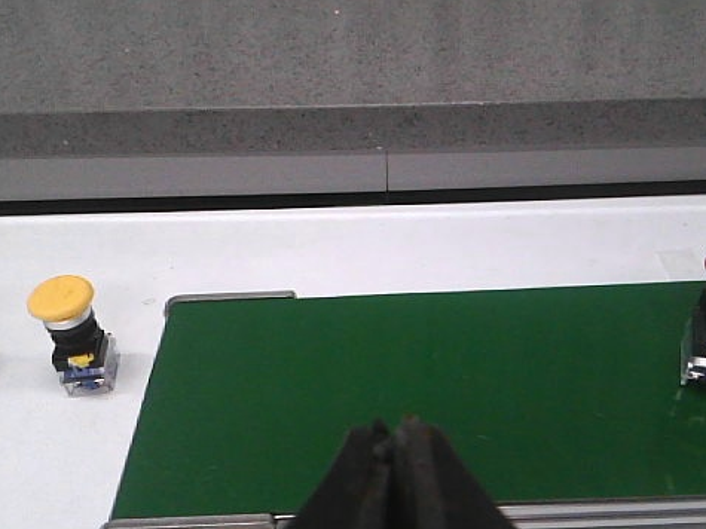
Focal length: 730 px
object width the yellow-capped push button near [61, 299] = 3.7 cm.
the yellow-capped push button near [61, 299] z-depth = 44.2 cm.
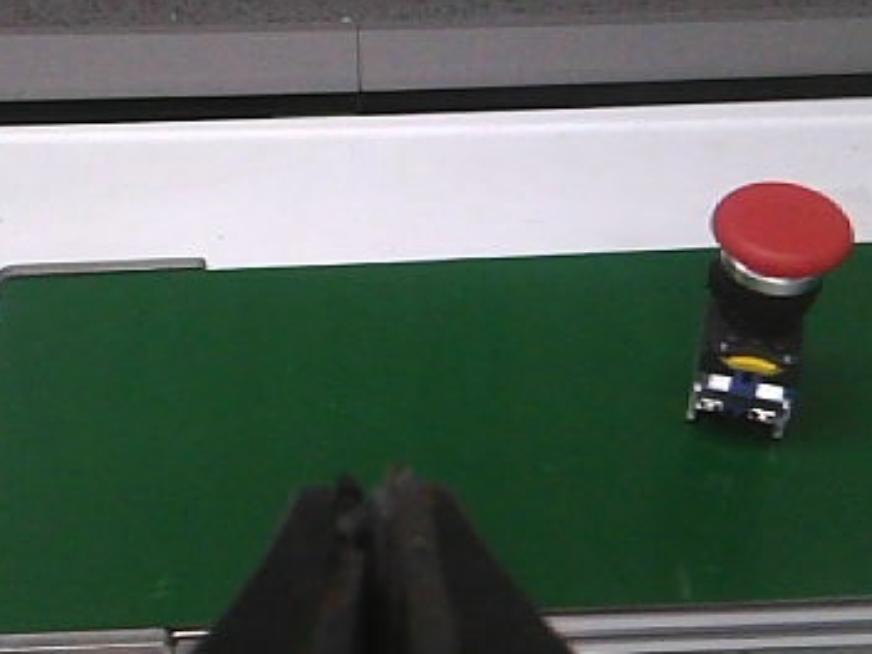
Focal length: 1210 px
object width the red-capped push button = 3.9 cm.
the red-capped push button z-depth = 36.1 cm.
